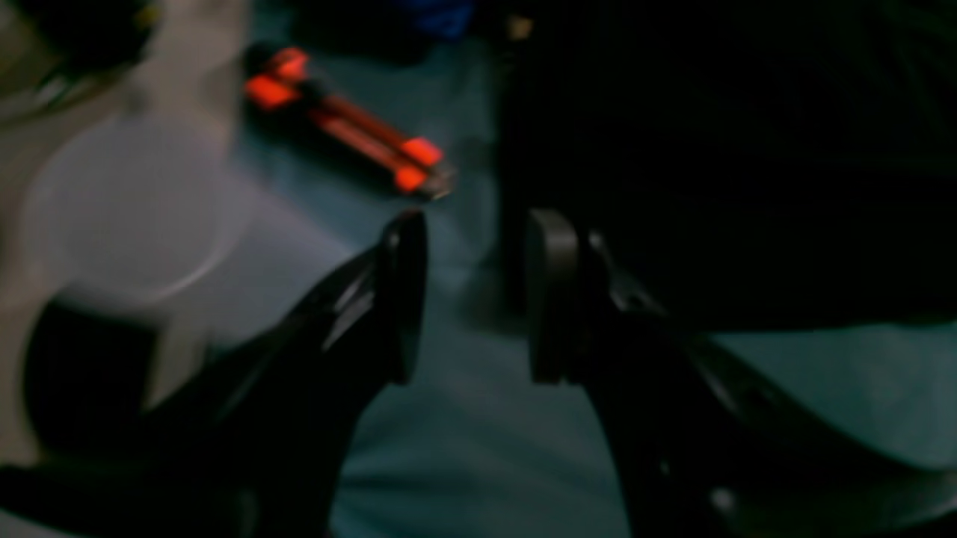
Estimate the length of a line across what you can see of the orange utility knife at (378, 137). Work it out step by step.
Physical span ≈ 16.2 cm
Edge pixels: (246, 59), (451, 180)
Span in pixels = √((451 - 246)² + (180 - 59)²) = 238 px
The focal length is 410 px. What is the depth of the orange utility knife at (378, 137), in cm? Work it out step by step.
Depth = focal length · physical span / span in pixels = 410 · 16.2 / 238 = 27.9 cm
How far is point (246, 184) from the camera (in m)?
0.266
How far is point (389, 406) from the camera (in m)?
0.235
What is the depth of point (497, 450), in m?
0.233
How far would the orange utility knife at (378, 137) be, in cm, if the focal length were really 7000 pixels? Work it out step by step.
Depth = focal length · physical span / span in pixels = 7000 · 16.2 / 238 = 476.5 cm
